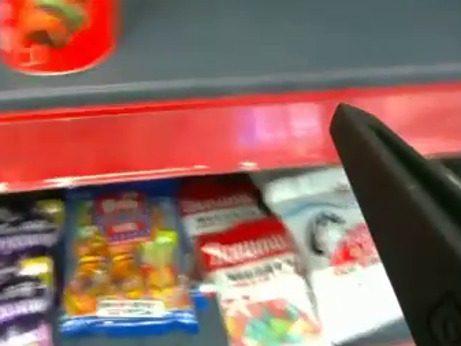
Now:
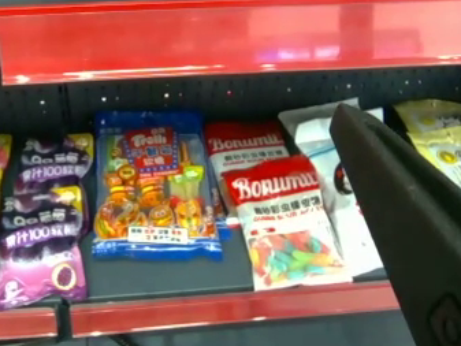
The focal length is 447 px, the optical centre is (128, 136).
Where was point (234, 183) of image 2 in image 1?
[206, 248]
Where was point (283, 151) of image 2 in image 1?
[256, 210]
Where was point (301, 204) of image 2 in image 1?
[274, 268]
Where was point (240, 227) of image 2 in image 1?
[214, 296]
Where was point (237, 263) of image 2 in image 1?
[213, 335]
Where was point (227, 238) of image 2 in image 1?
[202, 308]
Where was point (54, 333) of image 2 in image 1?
out of view
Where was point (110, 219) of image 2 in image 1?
[79, 293]
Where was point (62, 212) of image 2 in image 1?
[28, 287]
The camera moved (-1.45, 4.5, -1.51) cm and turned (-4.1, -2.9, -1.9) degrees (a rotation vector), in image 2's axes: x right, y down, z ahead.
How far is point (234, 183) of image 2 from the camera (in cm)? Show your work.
Same point in image 1: (206, 248)
Lens distortion: small
Corrected for the turn = (206, 248) rotated by (4.1, 2.9, 1.9) degrees = (225, 218)
Disparity in y = 218 − 183 = 35 px
Pixels from centre = 218 − 136 = 82 px
Depth = (focal length × move down − pixels from centre × move ahead) / disparity = (447 × 4.5 − 82 × (-1.51)) / 35 = (2011.5 − (-123.82)) / 35 = 2135.32 / 35 = 61.0 cm
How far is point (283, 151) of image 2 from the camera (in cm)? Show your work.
Same point in image 1: (256, 210)
Lens distortion: small
Corrected for the turn = (256, 210) rotated by (4.1, 2.9, 1.9) degrees = (277, 183)
Disparity in y = 183 − 151 = 32 px
Pixels from centre = 183 − 136 = 47 px
Depth = (focal length × move down − pixels from centre × move ahead) / disparity = (447 × 4.5 − 47 × (-1.51)) / 32 = (2011.5 − (-70.97)) / 32 = 2082.47 / 32 = 65.1 cm
